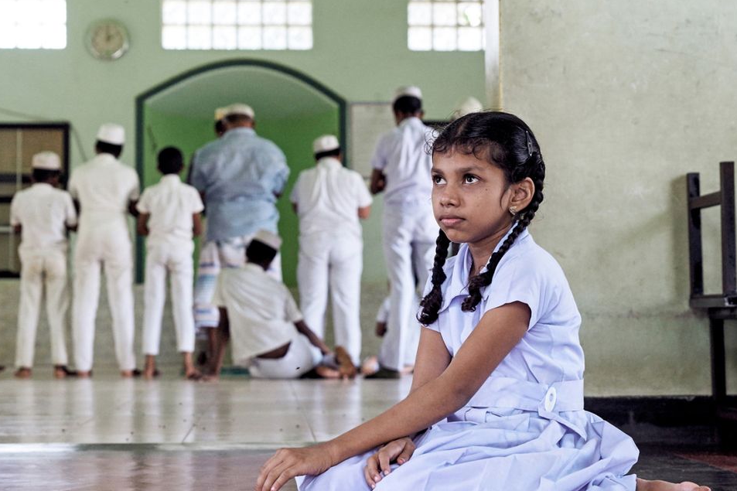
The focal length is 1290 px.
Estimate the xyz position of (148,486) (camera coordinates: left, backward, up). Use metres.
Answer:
(0.50, -2.92, -0.55)

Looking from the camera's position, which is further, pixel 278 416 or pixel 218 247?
pixel 218 247

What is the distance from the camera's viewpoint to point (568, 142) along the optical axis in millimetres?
3952

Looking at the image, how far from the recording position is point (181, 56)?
1235 cm

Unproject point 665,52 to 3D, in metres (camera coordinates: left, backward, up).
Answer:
(-0.92, -3.99, 0.60)

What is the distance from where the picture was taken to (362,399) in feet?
19.1

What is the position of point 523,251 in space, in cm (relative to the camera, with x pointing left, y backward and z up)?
(-29, -239, -1)

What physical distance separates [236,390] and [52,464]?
3313 millimetres

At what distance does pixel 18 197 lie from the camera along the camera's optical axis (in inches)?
352

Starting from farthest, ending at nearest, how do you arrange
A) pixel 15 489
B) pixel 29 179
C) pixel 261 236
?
pixel 29 179
pixel 261 236
pixel 15 489

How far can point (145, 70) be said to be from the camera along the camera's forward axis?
1232 cm

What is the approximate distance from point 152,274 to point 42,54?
180 inches

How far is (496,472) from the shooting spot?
88.5 inches

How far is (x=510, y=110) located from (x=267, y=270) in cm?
446

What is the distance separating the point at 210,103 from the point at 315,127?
1095 mm

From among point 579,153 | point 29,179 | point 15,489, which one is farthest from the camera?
point 29,179

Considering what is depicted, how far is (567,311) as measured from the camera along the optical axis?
243cm

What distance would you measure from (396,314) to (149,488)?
192 inches

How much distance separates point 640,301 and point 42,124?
9.23 m

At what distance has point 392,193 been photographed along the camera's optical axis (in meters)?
7.78

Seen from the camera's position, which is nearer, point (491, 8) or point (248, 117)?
point (491, 8)

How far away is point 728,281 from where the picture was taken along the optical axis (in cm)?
384

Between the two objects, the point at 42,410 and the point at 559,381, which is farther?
the point at 42,410
